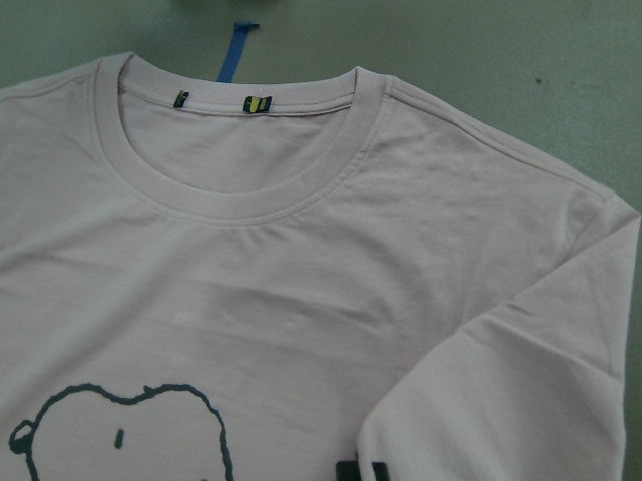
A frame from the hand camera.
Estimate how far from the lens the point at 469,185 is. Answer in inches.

Estimated at 9.7 in.

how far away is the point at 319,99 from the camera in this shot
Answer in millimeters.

Looks like 278 mm.

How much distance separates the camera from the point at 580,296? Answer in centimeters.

It's about 21.8 cm away.

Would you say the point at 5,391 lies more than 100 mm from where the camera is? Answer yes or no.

Yes

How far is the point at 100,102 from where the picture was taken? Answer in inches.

It's roughly 11.9 in from the lens.

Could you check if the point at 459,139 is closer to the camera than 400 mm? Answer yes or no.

Yes

